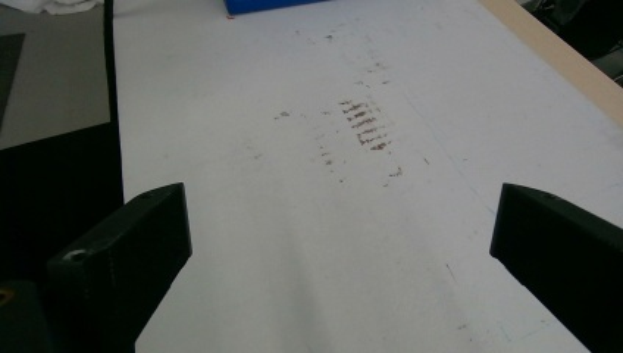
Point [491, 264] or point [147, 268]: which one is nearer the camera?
Should be point [147, 268].
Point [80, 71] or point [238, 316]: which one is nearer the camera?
Should be point [238, 316].
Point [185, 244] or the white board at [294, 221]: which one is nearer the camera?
Should be point [185, 244].
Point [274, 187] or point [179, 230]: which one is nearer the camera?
Should be point [179, 230].
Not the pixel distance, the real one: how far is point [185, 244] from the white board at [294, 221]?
Roughly 7.3 inches in a straight line.
